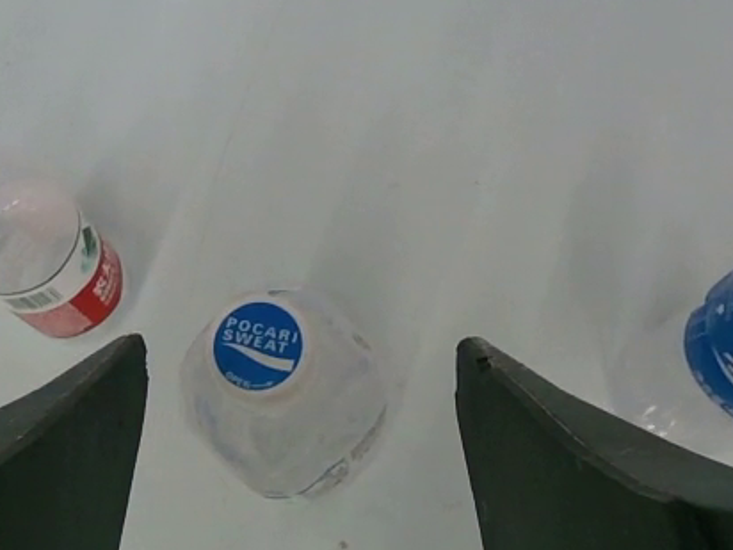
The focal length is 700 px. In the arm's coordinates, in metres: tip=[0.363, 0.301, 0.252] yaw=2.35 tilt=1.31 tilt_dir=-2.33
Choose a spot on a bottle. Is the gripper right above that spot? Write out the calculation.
Bottle: pixel (15, 234)
Spot straight below the gripper: (330, 423)
Error right in the image ≈ -0.138 m
Error up in the image ≈ 0.092 m
Image right, in the arm's axes = (cos(yaw), sin(yaw)) = (cos(2.35), sin(2.35)) = (-0.703, 0.711)
Image up, in the arm's axes = (-sin(yaw), cos(yaw)) = (-0.711, -0.703)
Move = error right × image right + error up × image up = -0.138 × (-0.703, 0.711) + 0.092 × (-0.711, -0.703) = (0.032, -0.163) m
Goal = tip + move = (0.363, 0.301) + (0.032, -0.163) = (0.395, 0.138) m
Distance to move = √(0.032² + (-0.163)²) = 0.166 m
Lined up (within 0.02 m)? 0.166 ≥ 0.02, so no
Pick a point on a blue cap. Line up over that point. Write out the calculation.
Blue cap: pixel (258, 339)
Spot straight below the gripper: (330, 423)
Error right in the image ≈ -0.016 m
Error up in the image ≈ 0.015 m
Image right, in the arm's axes = (cos(yaw), sin(yaw)) = (cos(2.35), sin(2.35)) = (-0.703, 0.711)
Image up, in the arm's axes = (-sin(yaw), cos(yaw)) = (-0.711, -0.703)
Move = error right × image right + error up × image up = -0.016 × (-0.703, 0.711) + 0.015 × (-0.711, -0.703) = (0.001, -0.022) m
Goal = tip + move = (0.363, 0.301) + (0.001, -0.022) = (0.364, 0.279) m
Distance to move = √(0.001² + (-0.022)²) = 0.022 m
Lined up before moving (within 0.02 m)? 0.022 ≥ 0.02, so no
